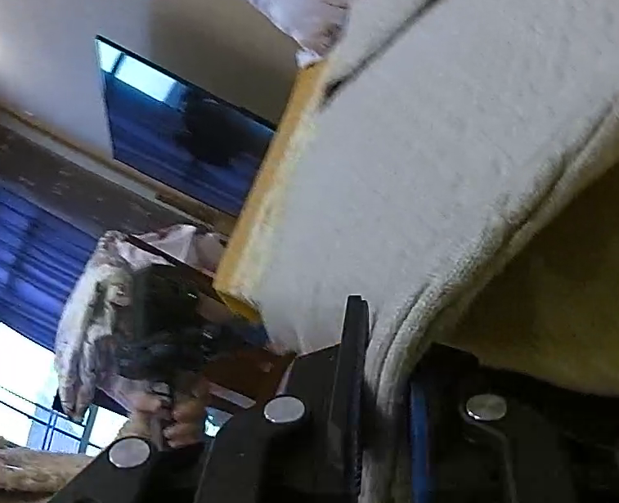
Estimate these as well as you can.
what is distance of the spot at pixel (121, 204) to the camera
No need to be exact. 332 centimeters.
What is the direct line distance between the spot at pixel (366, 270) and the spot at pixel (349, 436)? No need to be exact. 19 centimeters.
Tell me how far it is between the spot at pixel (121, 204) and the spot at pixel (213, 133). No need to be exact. 218 centimeters.
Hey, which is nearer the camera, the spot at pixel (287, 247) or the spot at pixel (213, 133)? The spot at pixel (287, 247).
